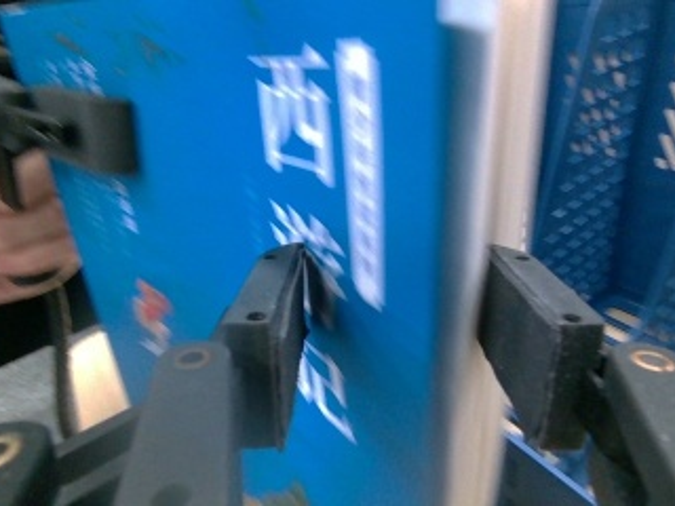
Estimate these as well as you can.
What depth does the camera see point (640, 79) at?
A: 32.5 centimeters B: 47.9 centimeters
A
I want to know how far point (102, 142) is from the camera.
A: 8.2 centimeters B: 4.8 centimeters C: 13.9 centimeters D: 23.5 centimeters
C
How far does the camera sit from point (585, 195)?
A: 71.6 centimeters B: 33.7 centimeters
B
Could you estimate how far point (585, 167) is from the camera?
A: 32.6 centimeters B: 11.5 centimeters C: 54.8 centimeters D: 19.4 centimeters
A
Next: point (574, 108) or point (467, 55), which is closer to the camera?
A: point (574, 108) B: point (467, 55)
B
